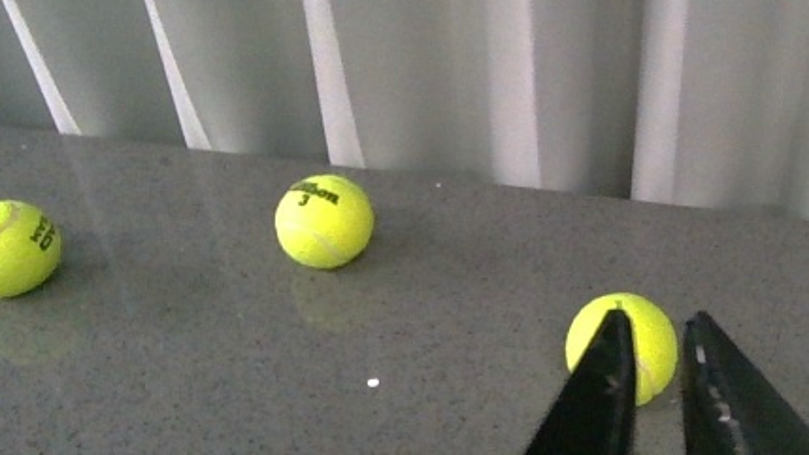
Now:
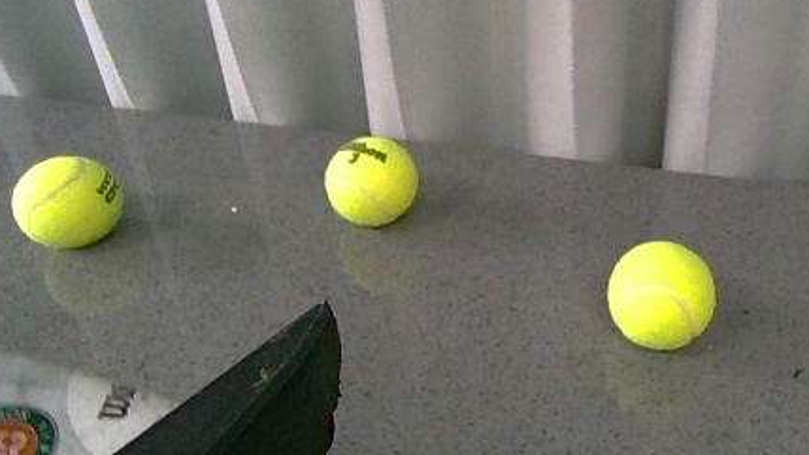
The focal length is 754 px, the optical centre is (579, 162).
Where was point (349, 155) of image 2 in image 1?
[299, 197]
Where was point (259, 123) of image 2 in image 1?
[212, 151]
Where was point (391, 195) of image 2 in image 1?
[344, 238]
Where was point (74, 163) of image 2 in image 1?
[6, 209]
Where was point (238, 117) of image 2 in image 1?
[191, 144]
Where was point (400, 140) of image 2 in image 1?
[359, 171]
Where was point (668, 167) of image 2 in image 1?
[636, 196]
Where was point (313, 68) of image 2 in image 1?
[268, 92]
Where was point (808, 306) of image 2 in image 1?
[775, 353]
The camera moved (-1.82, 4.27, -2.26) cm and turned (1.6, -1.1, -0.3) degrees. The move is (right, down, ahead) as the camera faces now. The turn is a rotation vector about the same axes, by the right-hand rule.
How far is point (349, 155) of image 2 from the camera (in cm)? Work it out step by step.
Match in image 1: (299, 197)
Lens distortion: small
With the camera's turn undone = (299, 197) rotated by (-1.6, 1.1, 0.3) degrees = (315, 216)
Parallax in y = 216 - 155 = 61 px
Pixels from centre = 216 - 162 = 54 px
Depth = (focal length * move down - pixels from centre * move ahead) / parallax = (754 * 4.27 - 54 * (-2.26)) / 61 = (3219.58 - (-122.04)) / 61 = 3341.62 / 61 = 54.8 cm
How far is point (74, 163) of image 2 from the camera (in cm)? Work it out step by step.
Match in image 1: (6, 209)
Lens distortion: small
With the camera's turn undone = (6, 209) rotated by (-1.6, 1.1, 0.3) degrees = (27, 226)
Parallax in y = 226 - 163 = 63 px
Pixels from centre = 226 - 162 = 64 px
Depth = (focal length * move down - pixels from centre * move ahead) / parallax = (754 * 4.27 - 64 * (-2.26)) / 63 = (3219.58 - (-144.64)) / 63 = 3364.22 / 63 = 53.4 cm
